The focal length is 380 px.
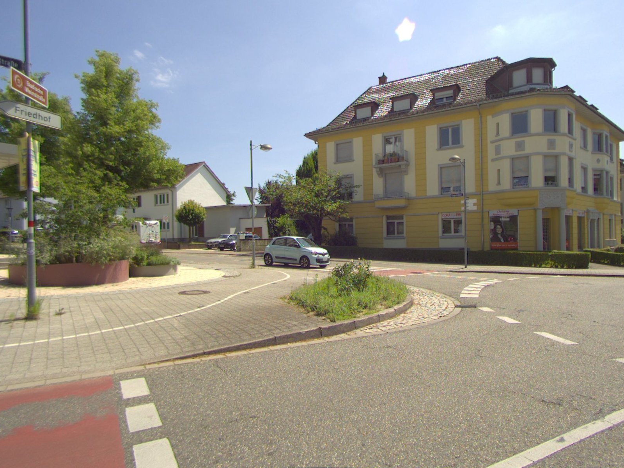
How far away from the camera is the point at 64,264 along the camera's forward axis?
10.5 meters

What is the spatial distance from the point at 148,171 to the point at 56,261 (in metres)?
15.4

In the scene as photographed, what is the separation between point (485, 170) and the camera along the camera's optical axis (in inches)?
1089

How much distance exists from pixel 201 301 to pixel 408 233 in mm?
25012

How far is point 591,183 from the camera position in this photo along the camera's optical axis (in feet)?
114

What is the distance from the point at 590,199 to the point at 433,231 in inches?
559

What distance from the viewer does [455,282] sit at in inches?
509

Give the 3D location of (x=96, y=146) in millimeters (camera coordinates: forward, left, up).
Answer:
(24245, 13296, 5202)

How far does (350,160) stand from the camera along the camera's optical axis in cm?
3360

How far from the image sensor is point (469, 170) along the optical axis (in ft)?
92.8

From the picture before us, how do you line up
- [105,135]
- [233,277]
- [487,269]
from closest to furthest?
[233,277] → [487,269] → [105,135]

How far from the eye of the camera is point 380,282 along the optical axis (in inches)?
389

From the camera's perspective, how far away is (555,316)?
24.0 feet

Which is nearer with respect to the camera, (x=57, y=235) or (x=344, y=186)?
(x=57, y=235)

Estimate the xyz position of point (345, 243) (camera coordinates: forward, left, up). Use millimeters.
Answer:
(30400, -2701, -711)

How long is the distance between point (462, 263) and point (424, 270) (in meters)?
3.93

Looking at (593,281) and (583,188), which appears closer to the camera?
(593,281)

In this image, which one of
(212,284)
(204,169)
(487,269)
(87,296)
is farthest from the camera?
(204,169)

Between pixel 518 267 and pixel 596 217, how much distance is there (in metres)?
21.4

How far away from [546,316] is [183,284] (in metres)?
8.84

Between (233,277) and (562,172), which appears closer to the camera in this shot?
(233,277)

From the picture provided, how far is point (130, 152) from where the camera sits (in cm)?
2838

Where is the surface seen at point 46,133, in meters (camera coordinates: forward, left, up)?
(30.04, 20.16, 7.38)
